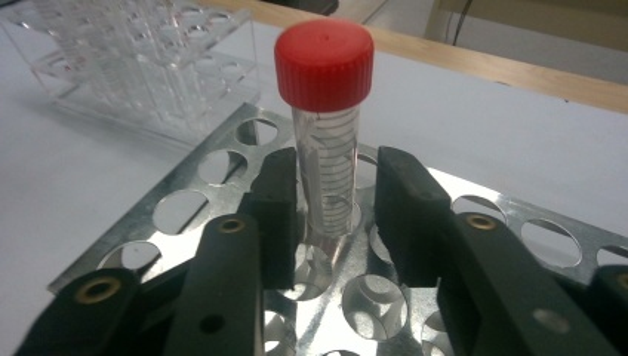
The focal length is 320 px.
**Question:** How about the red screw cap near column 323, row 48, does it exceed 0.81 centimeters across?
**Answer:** yes

